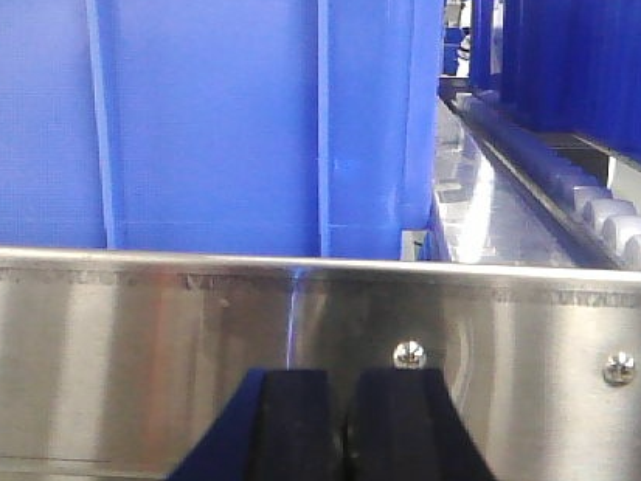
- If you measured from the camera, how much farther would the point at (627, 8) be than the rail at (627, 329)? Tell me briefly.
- 29.1 centimetres more distance.
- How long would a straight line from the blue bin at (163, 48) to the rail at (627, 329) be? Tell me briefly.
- Around 15.6 centimetres.
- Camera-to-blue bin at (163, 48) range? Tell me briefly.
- Approximately 22.7 centimetres.
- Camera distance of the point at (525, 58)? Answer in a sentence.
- It's about 69.1 centimetres away.
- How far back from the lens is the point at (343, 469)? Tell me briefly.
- Looks like 9.0 centimetres.
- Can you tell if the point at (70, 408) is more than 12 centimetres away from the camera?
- yes
